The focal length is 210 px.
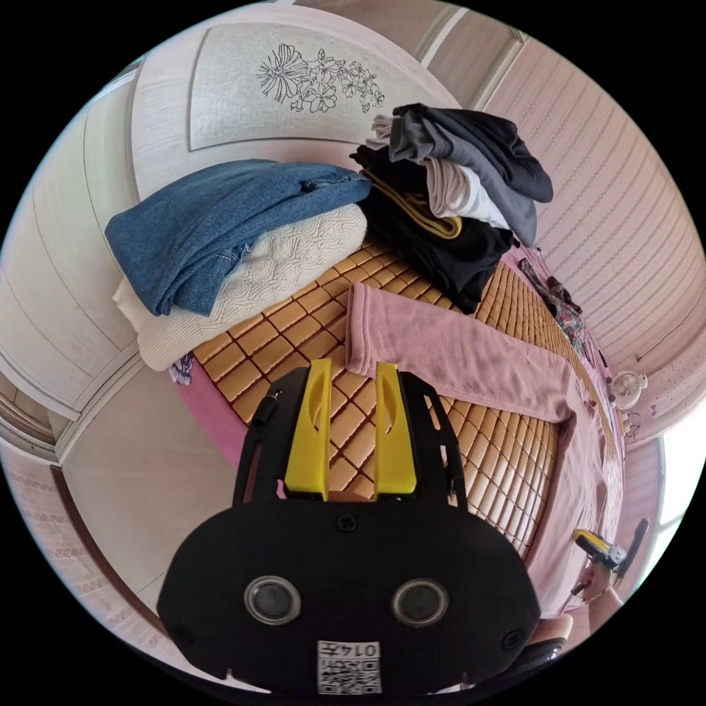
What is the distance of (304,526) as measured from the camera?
1.73 inches
